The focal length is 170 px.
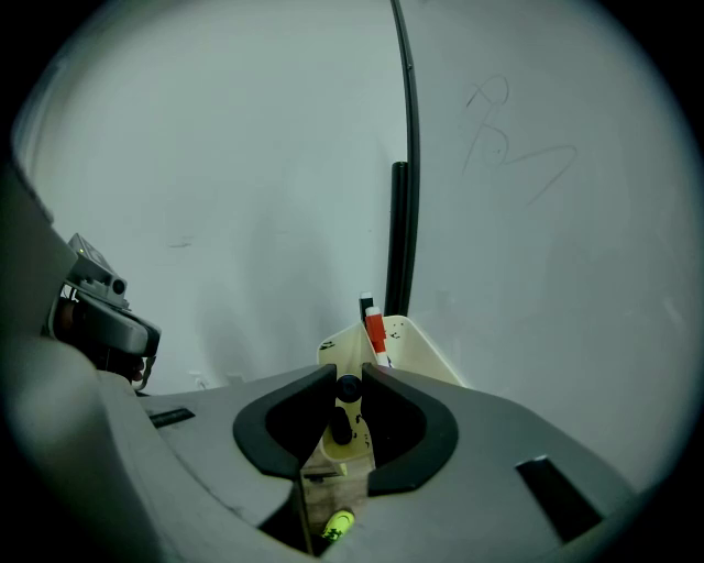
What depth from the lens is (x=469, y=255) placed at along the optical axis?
0.095 meters

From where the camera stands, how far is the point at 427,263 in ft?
0.477

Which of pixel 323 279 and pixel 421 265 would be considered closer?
pixel 421 265

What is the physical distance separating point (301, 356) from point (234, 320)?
1.102 feet

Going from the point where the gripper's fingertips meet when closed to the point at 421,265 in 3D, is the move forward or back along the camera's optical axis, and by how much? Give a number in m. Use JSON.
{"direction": "forward", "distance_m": 0.048}

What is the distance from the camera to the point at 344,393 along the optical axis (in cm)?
10.0

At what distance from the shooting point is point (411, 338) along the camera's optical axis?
0.559 feet

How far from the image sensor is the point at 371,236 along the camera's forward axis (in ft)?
1.967

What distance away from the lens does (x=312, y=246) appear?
56.6 centimetres

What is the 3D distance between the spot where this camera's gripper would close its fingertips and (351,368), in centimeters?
10.2

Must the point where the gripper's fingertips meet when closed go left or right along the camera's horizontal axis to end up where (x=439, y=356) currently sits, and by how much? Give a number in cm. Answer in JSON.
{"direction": "right", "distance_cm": 8.1}

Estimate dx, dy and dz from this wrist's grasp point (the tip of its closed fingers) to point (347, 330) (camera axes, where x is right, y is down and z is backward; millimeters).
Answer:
(0, 3, -74)

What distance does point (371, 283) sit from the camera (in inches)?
26.00

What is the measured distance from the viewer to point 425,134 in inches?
4.53

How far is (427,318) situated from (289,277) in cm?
53.0

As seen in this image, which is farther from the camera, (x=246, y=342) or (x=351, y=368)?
(x=246, y=342)

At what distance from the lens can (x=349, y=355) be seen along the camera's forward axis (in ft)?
0.609

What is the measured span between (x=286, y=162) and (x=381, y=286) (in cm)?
57.3

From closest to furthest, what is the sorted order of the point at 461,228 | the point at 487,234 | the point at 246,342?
the point at 487,234 → the point at 461,228 → the point at 246,342

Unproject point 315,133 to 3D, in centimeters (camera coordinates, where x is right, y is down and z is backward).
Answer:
(-12.6, -48.8, -43.8)

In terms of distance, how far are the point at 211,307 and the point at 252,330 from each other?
19.2 centimetres

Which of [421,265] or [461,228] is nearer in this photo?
[461,228]

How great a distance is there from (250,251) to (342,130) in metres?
0.526

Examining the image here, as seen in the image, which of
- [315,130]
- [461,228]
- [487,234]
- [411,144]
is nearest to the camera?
[487,234]

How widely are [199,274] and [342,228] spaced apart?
56.9cm

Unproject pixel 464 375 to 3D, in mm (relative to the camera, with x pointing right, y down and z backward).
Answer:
(81, 69, -97)

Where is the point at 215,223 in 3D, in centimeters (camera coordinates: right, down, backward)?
(-47.4, -19.5, -45.8)
